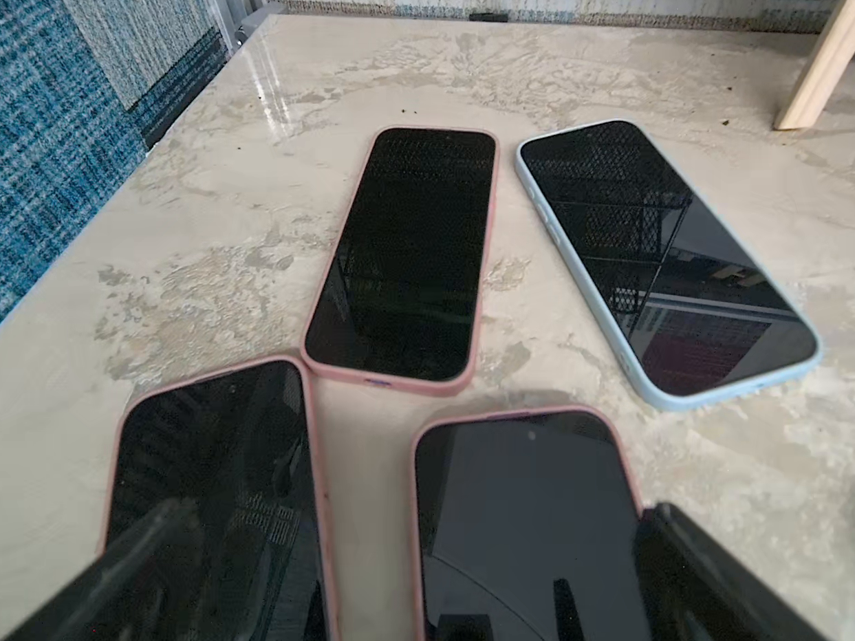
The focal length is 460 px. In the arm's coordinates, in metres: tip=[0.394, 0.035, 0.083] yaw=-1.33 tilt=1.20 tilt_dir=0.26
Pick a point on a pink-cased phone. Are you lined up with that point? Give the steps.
Pink-cased phone: at (353, 375)
Where the gripper would land, going straight down: (434, 576)
Gap right in the picture ≈ -0.031 m
Gap up in the picture ≈ 0.065 m
Picture right, in the arm's axes = (cos(yaw), sin(yaw)) = (cos(-1.33), sin(-1.33)) = (0.238, -0.971)
Picture up, in the arm's axes = (-sin(yaw), cos(yaw)) = (0.971, 0.238)
Move = gap right × picture right + gap up × picture up = -0.031 × (0.238, -0.971) + 0.065 × (0.971, 0.238) = (0.056, 0.046) m
New position = tip + move = (0.394, 0.035) + (0.056, 0.046) = (0.450, 0.081) m
Distance to move = √(0.056² + 0.046²) = 0.072 m
Lined up (within 0.02 m)? 0.072 ≥ 0.02, so no
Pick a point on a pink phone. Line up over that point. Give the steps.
Pink phone: at (219, 436)
Where the gripper would land, going straight down: (434, 576)
Gap right in the picture ≈ -0.077 m
Gap up in the picture ≈ 0.043 m
Picture right, in the arm's axes = (cos(yaw), sin(yaw)) = (cos(-1.33), sin(-1.33)) = (0.238, -0.971)
Picture up, in the arm's axes = (-sin(yaw), cos(yaw)) = (0.971, 0.238)
Move = gap right × picture right + gap up × picture up = -0.077 × (0.238, -0.971) + 0.043 × (0.971, 0.238) = (0.023, 0.085) m
New position = tip + move = (0.394, 0.035) + (0.023, 0.085) = (0.417, 0.120) m
Distance to move = √(0.023² + 0.085²) = 0.088 m
Lined up before the move (within 0.02 m)? 0.088 ≥ 0.02, so no
